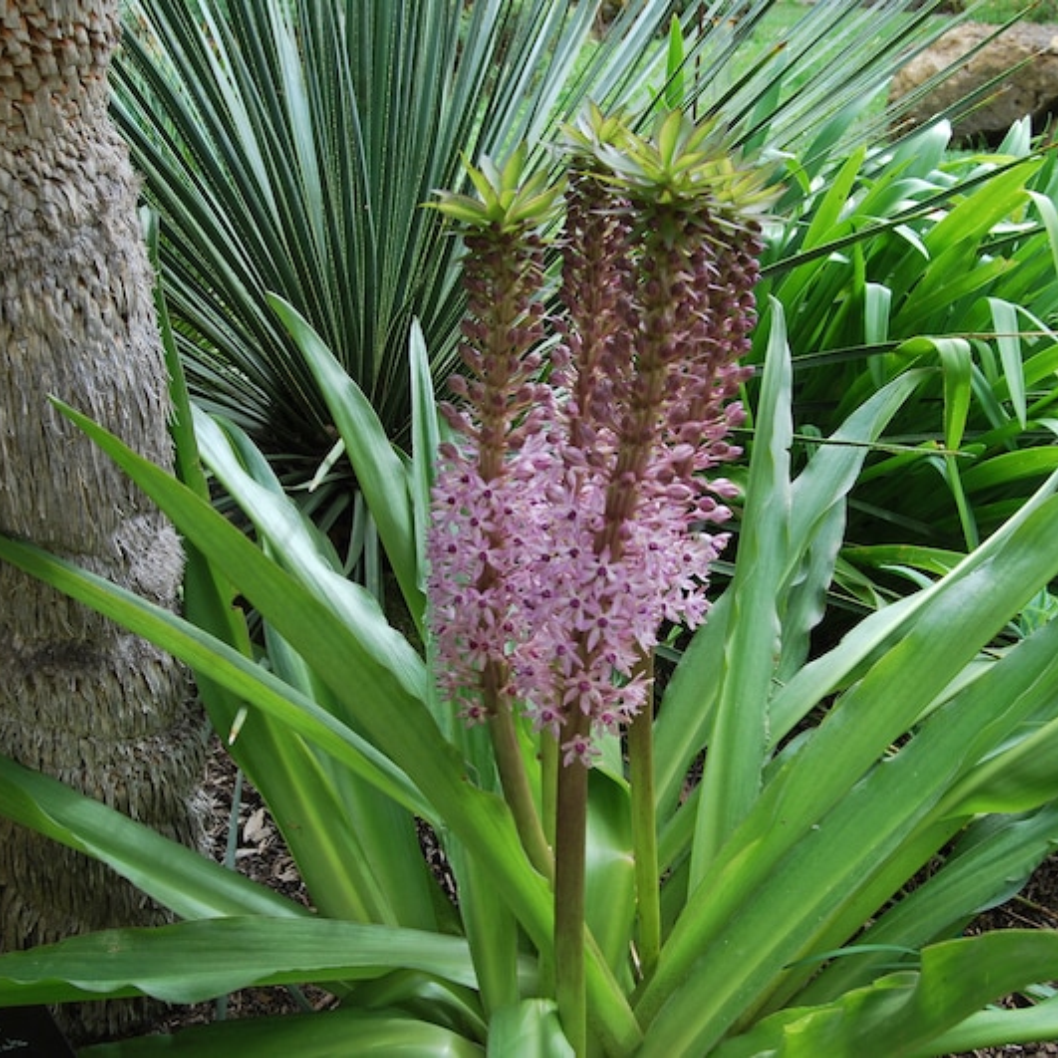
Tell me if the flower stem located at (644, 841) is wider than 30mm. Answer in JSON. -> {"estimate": false}
